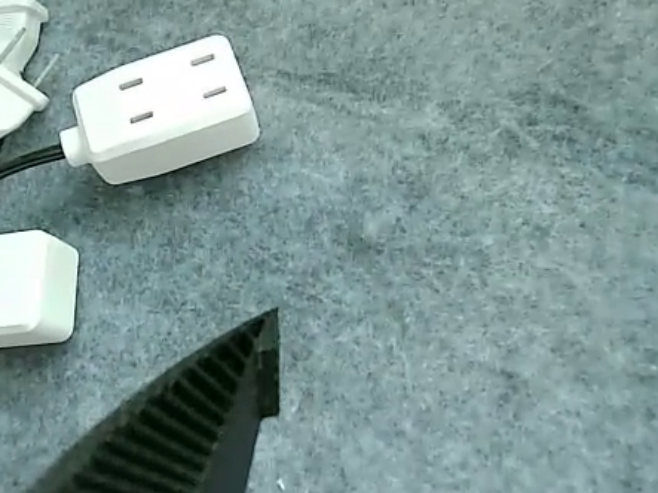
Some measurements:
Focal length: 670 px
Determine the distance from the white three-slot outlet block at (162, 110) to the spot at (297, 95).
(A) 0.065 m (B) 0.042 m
B
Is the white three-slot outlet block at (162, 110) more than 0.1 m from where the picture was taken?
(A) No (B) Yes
B
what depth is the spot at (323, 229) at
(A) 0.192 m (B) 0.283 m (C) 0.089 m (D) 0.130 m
A
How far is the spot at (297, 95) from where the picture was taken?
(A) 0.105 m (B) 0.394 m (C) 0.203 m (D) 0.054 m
C
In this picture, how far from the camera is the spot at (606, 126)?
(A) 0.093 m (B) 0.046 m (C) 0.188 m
C
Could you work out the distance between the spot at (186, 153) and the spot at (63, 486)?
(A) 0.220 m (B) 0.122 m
B
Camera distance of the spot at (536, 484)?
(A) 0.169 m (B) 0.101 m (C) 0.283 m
A
